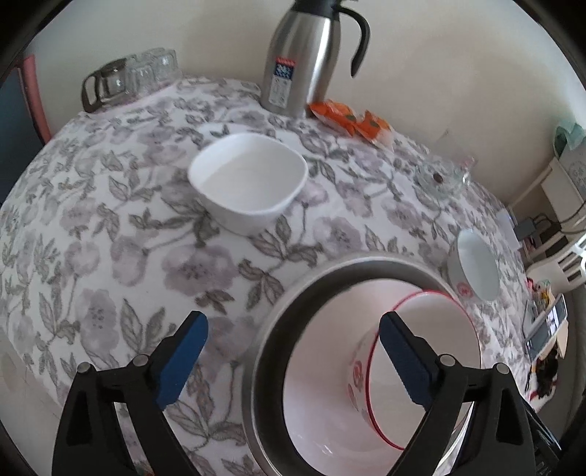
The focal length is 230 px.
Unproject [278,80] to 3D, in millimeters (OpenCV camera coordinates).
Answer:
(-24, -298, 307)

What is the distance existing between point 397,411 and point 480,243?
27.8 centimetres

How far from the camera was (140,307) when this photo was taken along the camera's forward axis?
0.179 m

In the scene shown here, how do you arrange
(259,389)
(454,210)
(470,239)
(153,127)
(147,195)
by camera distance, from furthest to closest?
(454,210) > (153,127) > (470,239) > (147,195) > (259,389)

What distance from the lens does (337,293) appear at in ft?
0.549

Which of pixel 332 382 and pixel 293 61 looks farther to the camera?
pixel 293 61

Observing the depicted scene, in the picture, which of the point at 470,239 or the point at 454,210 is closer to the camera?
the point at 470,239

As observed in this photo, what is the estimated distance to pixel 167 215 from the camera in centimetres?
22.9

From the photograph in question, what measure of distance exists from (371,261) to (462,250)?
0.208 m

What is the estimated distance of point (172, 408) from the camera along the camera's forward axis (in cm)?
14.5

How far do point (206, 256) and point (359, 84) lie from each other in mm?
496

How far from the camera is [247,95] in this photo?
38.9 centimetres

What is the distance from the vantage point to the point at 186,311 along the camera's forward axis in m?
0.190

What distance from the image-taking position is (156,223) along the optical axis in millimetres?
222

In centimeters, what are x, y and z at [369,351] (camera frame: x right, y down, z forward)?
(4.3, 5.6, 11.2)

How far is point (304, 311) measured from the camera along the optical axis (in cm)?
15.6

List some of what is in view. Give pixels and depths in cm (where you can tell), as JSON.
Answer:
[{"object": "round white bowl", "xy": [476, 271], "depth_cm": 26.1}, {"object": "red-rimmed bowl", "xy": [432, 330], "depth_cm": 14.9}, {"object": "square white bowl", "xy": [249, 183], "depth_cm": 26.1}, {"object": "steel bowl", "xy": [330, 273], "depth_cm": 17.1}, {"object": "steel thermos", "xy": [300, 55]}]

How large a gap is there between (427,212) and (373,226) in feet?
0.424
